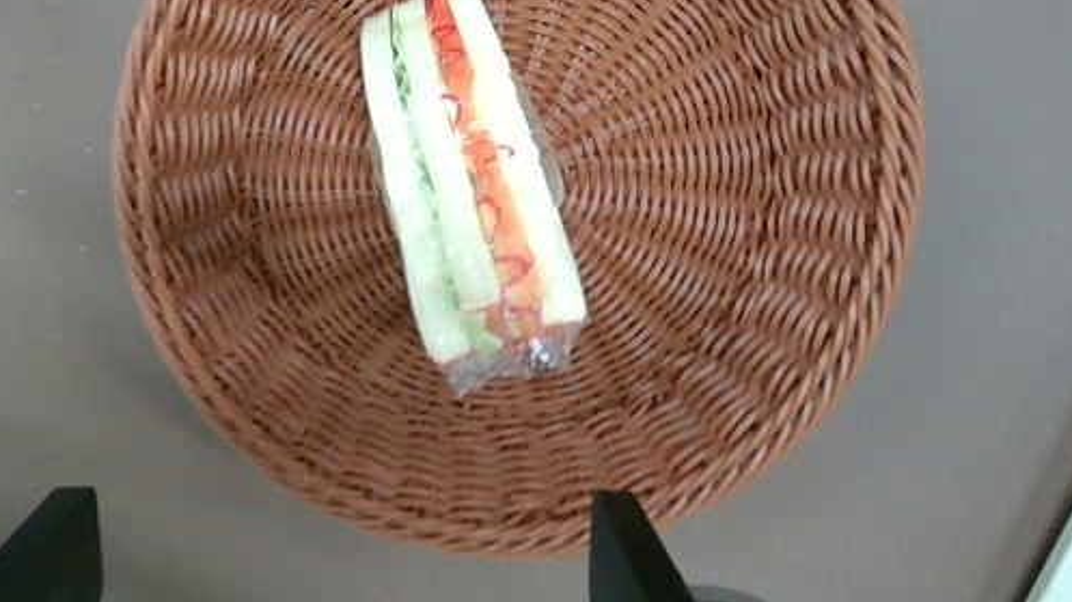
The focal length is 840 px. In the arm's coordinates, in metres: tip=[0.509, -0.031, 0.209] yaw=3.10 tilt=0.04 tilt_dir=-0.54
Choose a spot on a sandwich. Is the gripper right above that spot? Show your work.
Sandwich: pixel (469, 190)
Where the gripper would land: (399, 293)
Error right in the picture ≈ 0.026 m
Error up in the picture ≈ 0.051 m
Picture right, in the arm's axes = (cos(yaw), sin(yaw)) = (cos(3.10), sin(3.10)) = (-0.999, 0.042)
Picture up, in the arm's axes = (-sin(yaw), cos(yaw)) = (-0.042, -0.999)
Move = error right × picture right + error up × picture up = 0.026 × (-0.999, 0.042) + 0.051 × (-0.042, -0.999) = (-0.028, -0.050) m
Target = tip + move = (0.509, -0.031) + (-0.028, -0.050) = (0.481, -0.081) m
Length of the move = √((-0.028)² + (-0.050)²) = 0.057 m
Lined up (within 0.02 m)? 0.057 ≥ 0.02, so no
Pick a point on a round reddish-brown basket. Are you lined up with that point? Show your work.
Round reddish-brown basket: pixel (751, 139)
Where the gripper would land: (399, 293)
Error right in the picture ≈ 0.145 m
Error up in the picture ≈ 0.062 m
Picture right, in the arm's axes = (cos(yaw), sin(yaw)) = (cos(3.10), sin(3.10)) = (-0.999, 0.042)
Picture up, in the arm's axes = (-sin(yaw), cos(yaw)) = (-0.042, -0.999)
Move = error right × picture right + error up × picture up = 0.145 × (-0.999, 0.042) + 0.062 × (-0.042, -0.999) = (-0.147, -0.056) m
Target = tip + move = (0.509, -0.031) + (-0.147, -0.056) = (0.362, -0.087) m
Length of the move = √((-0.147)² + (-0.056)²) = 0.157 m
Lined up (within 0.02 m)? 0.157 ≥ 0.02, so no
